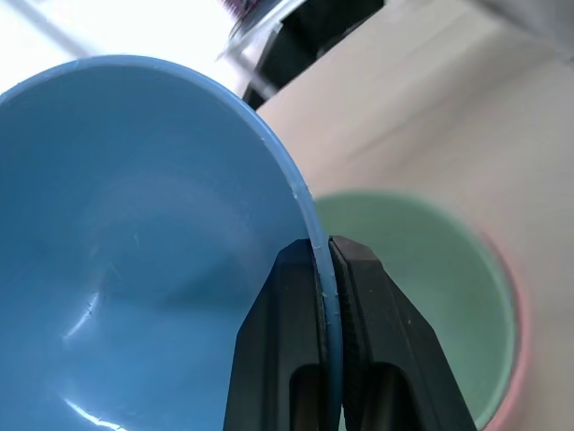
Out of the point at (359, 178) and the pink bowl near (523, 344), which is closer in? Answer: The pink bowl near (523, 344)
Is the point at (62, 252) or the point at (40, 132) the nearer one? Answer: The point at (40, 132)
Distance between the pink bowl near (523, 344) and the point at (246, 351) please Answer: 136 millimeters
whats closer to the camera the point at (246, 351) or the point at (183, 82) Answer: The point at (246, 351)
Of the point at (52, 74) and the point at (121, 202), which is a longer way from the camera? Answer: The point at (121, 202)
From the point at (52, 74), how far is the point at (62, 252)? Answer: 68 millimeters
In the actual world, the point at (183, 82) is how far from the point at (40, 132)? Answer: 57 millimeters
